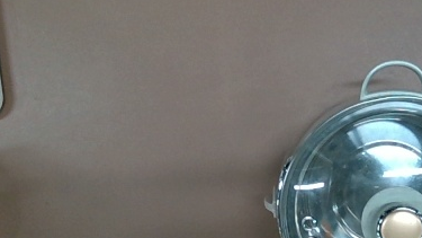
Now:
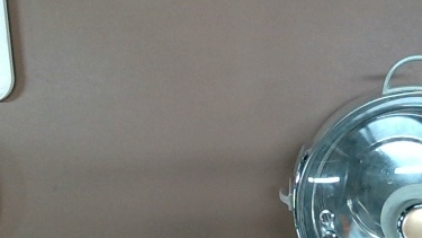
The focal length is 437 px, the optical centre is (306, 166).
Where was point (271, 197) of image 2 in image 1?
[257, 205]
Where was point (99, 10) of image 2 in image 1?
[84, 27]
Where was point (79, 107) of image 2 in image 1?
[68, 123]
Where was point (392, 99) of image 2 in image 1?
[369, 105]
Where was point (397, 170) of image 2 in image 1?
[380, 174]
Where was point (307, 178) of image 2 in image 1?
[290, 185]
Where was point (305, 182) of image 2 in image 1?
[287, 189]
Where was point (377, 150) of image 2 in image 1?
[360, 155]
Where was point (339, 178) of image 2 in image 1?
[323, 184]
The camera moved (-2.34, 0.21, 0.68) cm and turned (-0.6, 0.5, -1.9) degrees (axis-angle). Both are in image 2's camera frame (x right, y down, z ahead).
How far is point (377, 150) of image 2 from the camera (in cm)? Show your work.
Match in image 1: (360, 155)
Lens distortion: small
With the camera's turn undone = (360, 155) rotated by (0.6, -0.5, 1.9) degrees = (357, 152)
Parallax in x = 357 - 377 = -20 px
Pixels from centre = 357 - 306 = 51 px
Depth = (focal length * move right - pixels from centre * move ahead) / parallax = (437 * (-2.34) - 51 * 0.68) / (-20) = (-1022.58 - 34.68) / (-20) = -1057.26 / (-20) = 52.9 cm
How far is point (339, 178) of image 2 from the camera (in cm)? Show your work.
Match in image 1: (323, 184)
Lens distortion: small
With the camera's turn undone = (323, 184) rotated by (0.6, -0.5, 1.9) degrees = (319, 180)
Parallax in x = 319 - 339 = -20 px
Pixels from centre = 319 - 306 = 13 px
Depth = (focal length * move right - pixels from centre * move ahead) / parallax = (437 * (-2.34) - 13 * 0.68) / (-20) = (-1022.58 - 8.84) / (-20) = -1031.42 / (-20) = 51.6 cm
